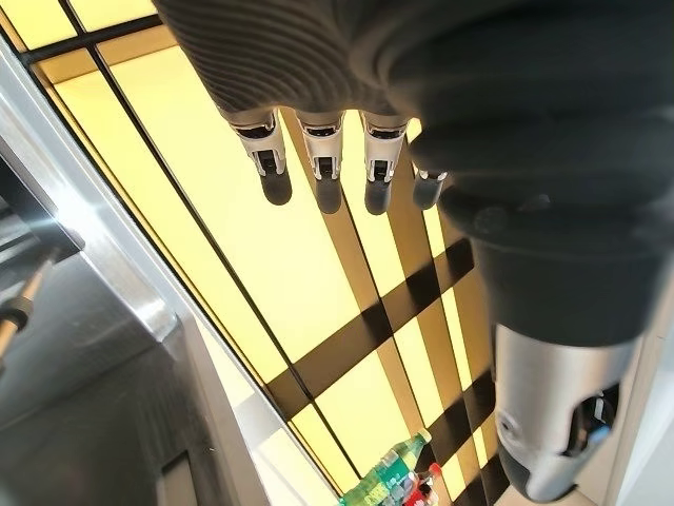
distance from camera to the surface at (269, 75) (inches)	3.0
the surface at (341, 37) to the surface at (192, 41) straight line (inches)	1.3
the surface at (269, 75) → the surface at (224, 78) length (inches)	0.4
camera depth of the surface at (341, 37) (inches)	2.4
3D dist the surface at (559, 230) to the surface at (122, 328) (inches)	21.5
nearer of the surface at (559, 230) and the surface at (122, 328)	surface at (559, 230)
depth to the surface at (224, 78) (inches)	3.1
